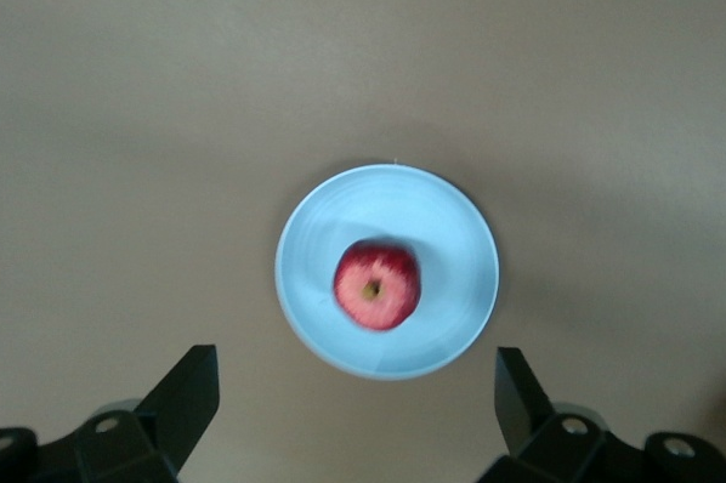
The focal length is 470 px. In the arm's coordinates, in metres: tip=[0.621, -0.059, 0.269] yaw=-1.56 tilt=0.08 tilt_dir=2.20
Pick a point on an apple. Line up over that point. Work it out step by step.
Apple: pixel (378, 271)
Going straight down, the gripper lands at: (394, 225)
Error right in the image ≈ -0.009 m
Error up in the image ≈ -0.020 m
Image right, in the arm's axes = (cos(yaw), sin(yaw)) = (cos(-1.56), sin(-1.56)) = (0.011, -1.000)
Image up, in the arm's axes = (-sin(yaw), cos(yaw)) = (1.000, 0.011)
Move = error right · image right + error up · image up = -0.009 · (0.011, -1.000) + (-0.020) · (1.000, 0.011) = (-0.020, 0.009) m
New position = tip + move = (0.621, -0.059) + (-0.020, 0.009) = (0.601, -0.050) m
Length of the move = √((-0.020)² + 0.009²) = 0.022 m
Lined up to begin with (within 0.02 m)? 0.022 ≥ 0.02, so no
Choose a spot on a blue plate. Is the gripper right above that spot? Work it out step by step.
Blue plate: pixel (402, 203)
Going straight down, the gripper lands at: (394, 225)
Error right in the image ≈ 0.007 m
Error up in the image ≈ 0.021 m
Image right, in the arm's axes = (cos(yaw), sin(yaw)) = (cos(-1.56), sin(-1.56)) = (0.011, -1.000)
Image up, in the arm's axes = (-sin(yaw), cos(yaw)) = (1.000, 0.011)
Move = error right · image right + error up · image up = 0.007 · (0.011, -1.000) + 0.021 · (1.000, 0.011) = (0.021, -0.007) m
New position = tip + move = (0.621, -0.059) + (0.021, -0.007) = (0.642, -0.066) m
Length of the move = √(0.021² + (-0.007)²) = 0.022 m
Lined up (within 0.02 m)? 0.022 ≥ 0.02, so no
